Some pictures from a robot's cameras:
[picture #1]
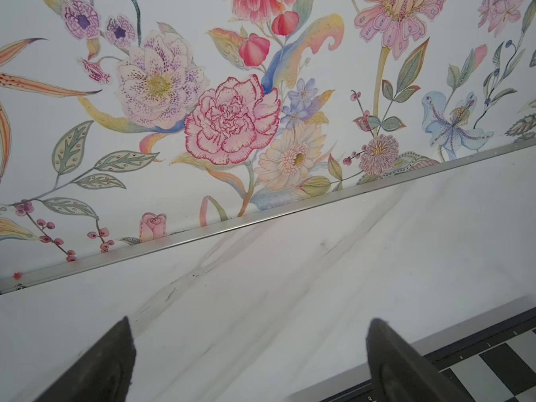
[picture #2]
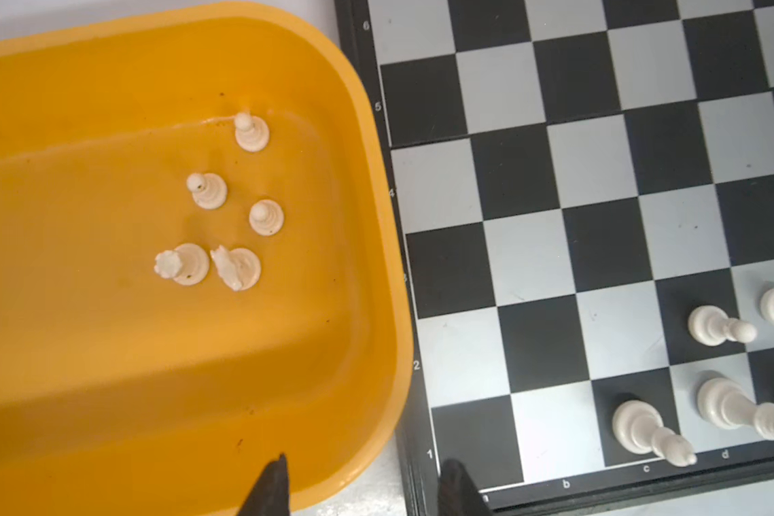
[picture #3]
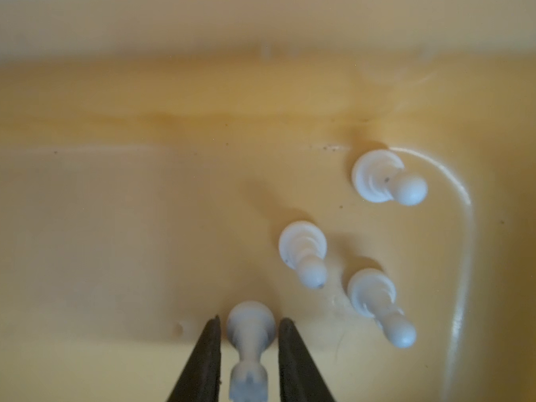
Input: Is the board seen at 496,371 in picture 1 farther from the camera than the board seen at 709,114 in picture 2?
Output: Yes.
